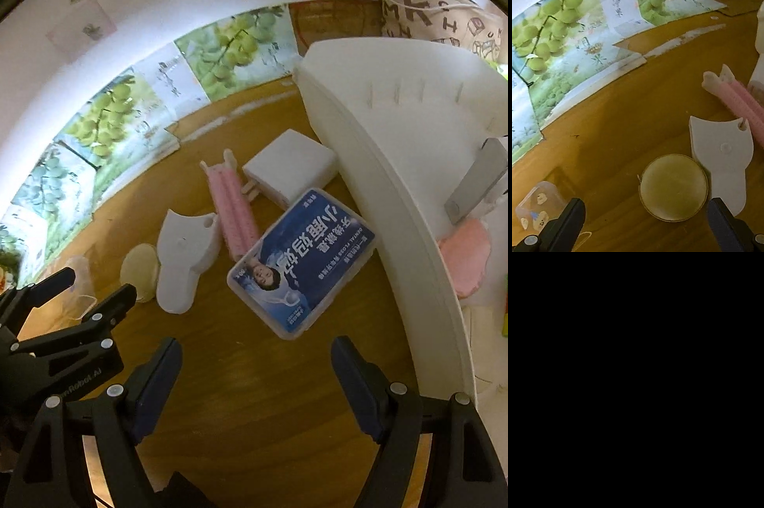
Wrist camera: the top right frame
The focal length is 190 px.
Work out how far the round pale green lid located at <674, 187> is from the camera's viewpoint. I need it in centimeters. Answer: The round pale green lid located at <674, 187> sits about 14.1 cm away.
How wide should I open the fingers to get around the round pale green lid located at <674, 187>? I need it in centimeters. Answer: 5.3 cm or so.
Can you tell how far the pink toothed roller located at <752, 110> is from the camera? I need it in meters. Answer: Somewhere near 0.151 m.
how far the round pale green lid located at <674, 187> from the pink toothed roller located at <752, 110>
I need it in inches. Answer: roughly 3.9 in
